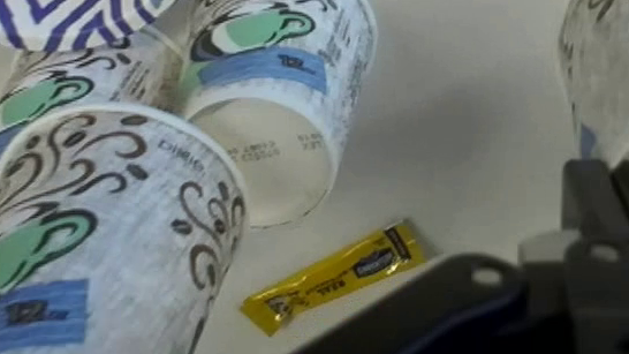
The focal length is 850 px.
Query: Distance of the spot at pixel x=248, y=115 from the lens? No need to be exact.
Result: About 31 cm.
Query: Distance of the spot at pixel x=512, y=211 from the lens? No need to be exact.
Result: About 46 cm.
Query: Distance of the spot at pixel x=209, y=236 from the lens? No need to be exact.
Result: About 29 cm.
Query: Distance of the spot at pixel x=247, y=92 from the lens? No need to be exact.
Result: About 30 cm.
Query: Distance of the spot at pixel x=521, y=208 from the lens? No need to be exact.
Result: About 46 cm.
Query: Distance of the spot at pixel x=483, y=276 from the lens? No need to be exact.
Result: About 12 cm.
